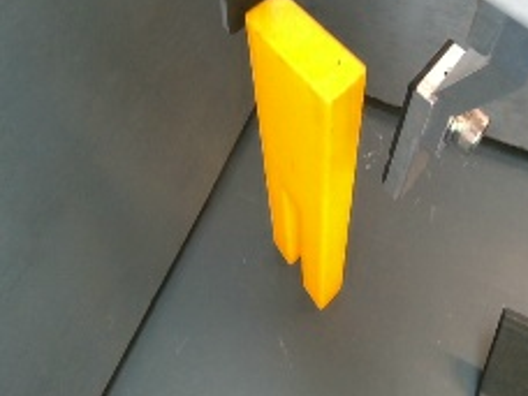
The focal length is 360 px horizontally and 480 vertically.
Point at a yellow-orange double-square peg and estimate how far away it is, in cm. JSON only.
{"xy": [309, 89], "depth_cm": 13.1}
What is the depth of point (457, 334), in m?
0.232
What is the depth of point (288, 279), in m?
0.256
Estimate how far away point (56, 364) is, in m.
0.205
